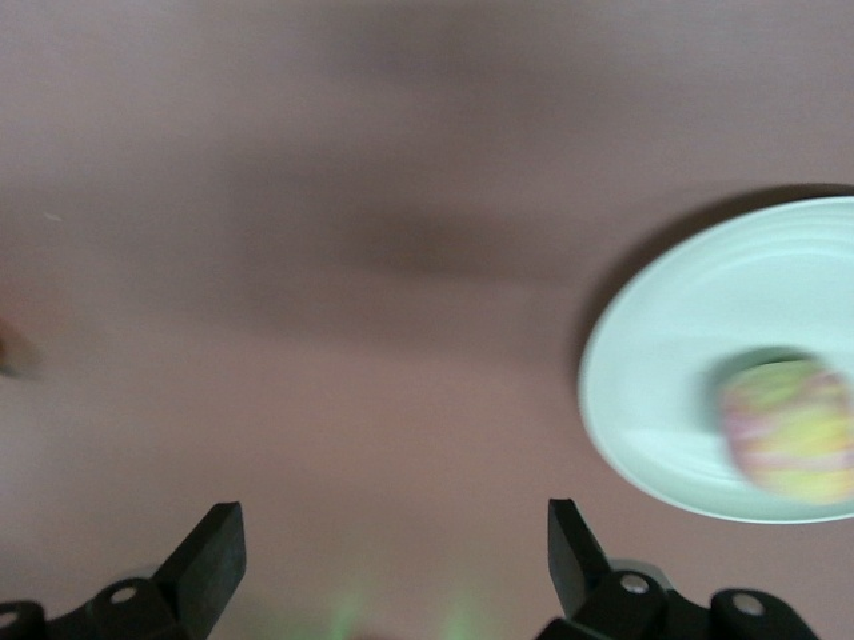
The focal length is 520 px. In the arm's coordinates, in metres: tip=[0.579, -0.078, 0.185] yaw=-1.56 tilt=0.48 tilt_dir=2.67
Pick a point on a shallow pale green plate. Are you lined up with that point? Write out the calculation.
Shallow pale green plate: at (761, 283)
Where the gripper would land: (480, 263)
Offset right in the image ≈ 0.160 m
Offset up in the image ≈ 0.003 m
Image right, in the arm's axes = (cos(yaw), sin(yaw)) = (cos(-1.56), sin(-1.56)) = (0.011, -1.000)
Image up, in the arm's axes = (-sin(yaw), cos(yaw)) = (1.000, 0.011)
Move = offset right × image right + offset up × image up = 0.160 × (0.011, -1.000) + 0.003 × (1.000, 0.011) = (0.005, -0.160) m
Target = tip + move = (0.579, -0.078) + (0.005, -0.160) = (0.584, -0.238) m
Length of the move = √(0.005² + (-0.160)²) = 0.160 m
Lined up (within 0.02 m)? 0.160 ≥ 0.02, so no
